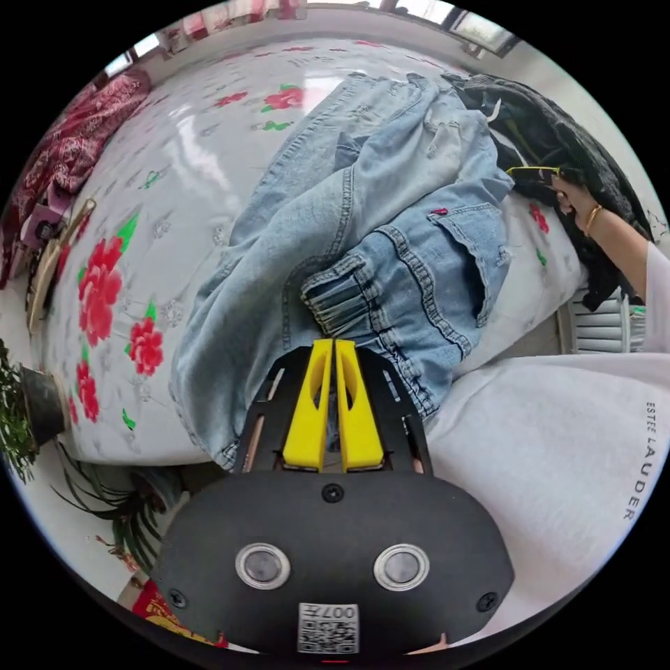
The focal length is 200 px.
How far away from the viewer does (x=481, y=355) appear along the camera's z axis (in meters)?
0.204

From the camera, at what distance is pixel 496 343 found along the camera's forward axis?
20.6 centimetres
